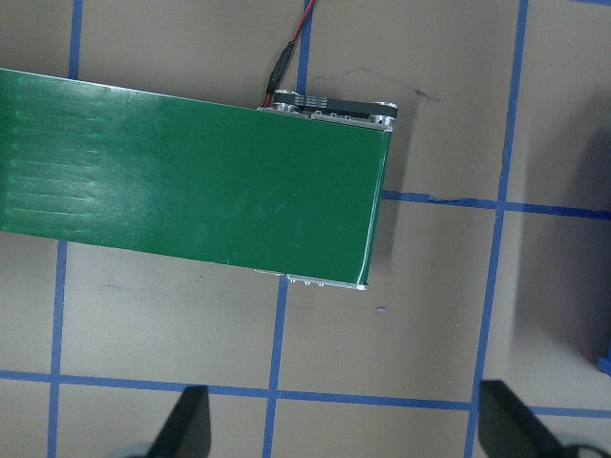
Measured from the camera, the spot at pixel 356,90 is 19.1 inches away.
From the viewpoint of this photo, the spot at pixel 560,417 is 21.0 inches away.
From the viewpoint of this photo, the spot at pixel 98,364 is 19.5 inches away.
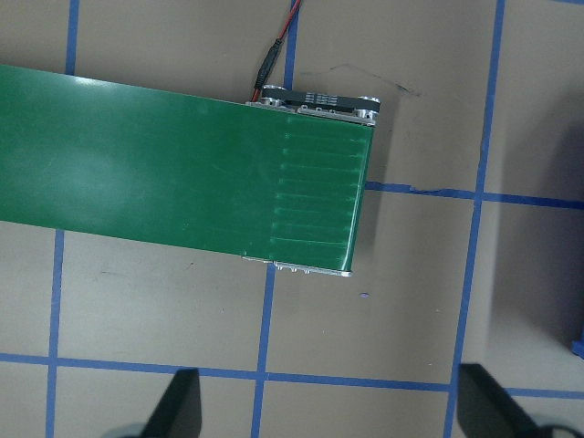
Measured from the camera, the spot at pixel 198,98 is 16.2 inches away.
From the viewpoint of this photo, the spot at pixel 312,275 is 19.8 inches away.
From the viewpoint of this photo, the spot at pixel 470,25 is 19.2 inches away.
